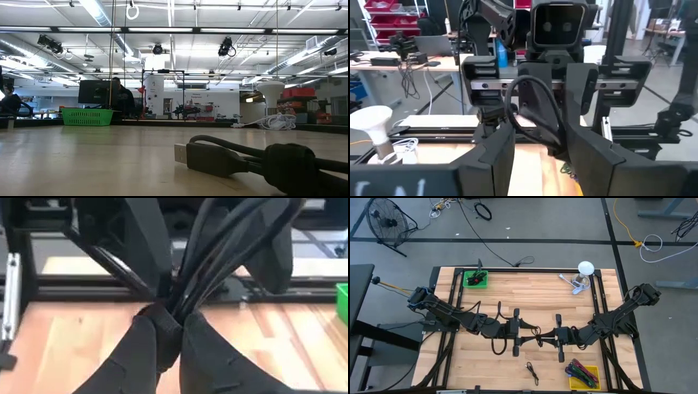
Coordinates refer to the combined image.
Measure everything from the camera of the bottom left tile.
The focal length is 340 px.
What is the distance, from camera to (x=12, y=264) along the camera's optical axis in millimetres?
577

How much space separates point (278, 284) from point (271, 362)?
1.571 feet

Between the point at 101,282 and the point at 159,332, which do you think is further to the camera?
the point at 101,282

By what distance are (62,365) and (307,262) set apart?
24.69 inches

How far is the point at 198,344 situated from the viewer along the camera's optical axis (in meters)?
0.085

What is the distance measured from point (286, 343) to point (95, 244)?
512 millimetres

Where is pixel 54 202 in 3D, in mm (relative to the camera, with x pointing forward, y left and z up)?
(174, 65, 50)

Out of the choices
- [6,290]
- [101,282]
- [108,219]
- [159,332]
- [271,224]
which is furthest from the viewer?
[101,282]

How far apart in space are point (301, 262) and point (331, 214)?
0.697 m

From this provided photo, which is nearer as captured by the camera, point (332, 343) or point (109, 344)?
point (109, 344)

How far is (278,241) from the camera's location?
0.390ft

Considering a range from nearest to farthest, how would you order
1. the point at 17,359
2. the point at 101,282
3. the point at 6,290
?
the point at 17,359, the point at 6,290, the point at 101,282

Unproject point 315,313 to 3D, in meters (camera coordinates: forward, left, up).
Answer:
(0.688, -0.265, -0.032)

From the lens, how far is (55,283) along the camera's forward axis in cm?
67.7

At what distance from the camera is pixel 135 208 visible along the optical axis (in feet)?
0.390

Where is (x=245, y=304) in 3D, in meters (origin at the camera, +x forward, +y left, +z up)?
(0.692, -0.136, -0.015)

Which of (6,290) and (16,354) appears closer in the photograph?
(16,354)

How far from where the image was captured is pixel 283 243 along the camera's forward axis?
0.118 meters

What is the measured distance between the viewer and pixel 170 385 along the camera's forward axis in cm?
51.0

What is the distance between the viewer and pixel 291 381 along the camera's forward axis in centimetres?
54.0

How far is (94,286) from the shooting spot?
2.237ft

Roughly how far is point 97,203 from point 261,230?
2.92 inches

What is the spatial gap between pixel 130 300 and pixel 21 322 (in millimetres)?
209
